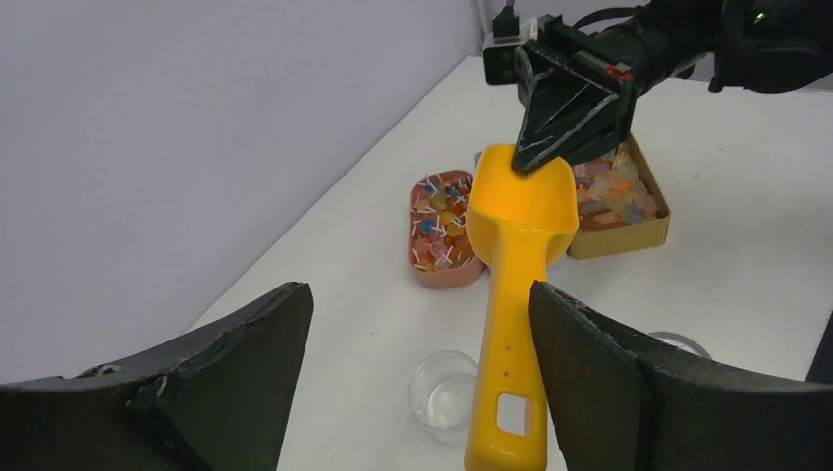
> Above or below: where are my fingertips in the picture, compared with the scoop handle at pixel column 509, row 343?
above
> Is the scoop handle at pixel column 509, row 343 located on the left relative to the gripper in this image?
no
